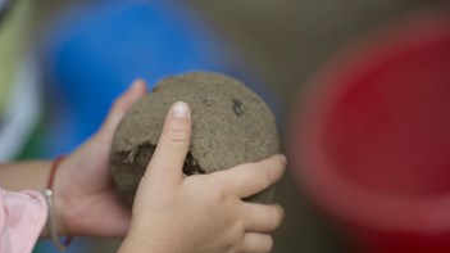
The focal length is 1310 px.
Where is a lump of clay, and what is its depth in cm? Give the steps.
Position in the image: (212, 129)
Endpoints: (113, 143), (273, 117)
Size in pixels = √((273 - 113)² + (143 - 117)²) = 162 px
True size ≈ 8.3 cm
Distance = focal length × true size / size in pixels = 1310 × 8.3 / 162 = 67.1 cm
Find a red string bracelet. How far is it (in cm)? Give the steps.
Position in the image: (51, 206)
Endpoints: (51, 162), (58, 249)
Size in pixels = √((58 - 51)² + (249 - 162)²) = 87 px
True size ≈ 5.0 cm
Distance = focal length × true size / size in pixels = 1310 × 5.0 / 87 = 75.3 cm
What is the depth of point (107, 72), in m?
0.959
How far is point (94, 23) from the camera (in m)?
0.983
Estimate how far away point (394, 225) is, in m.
0.863
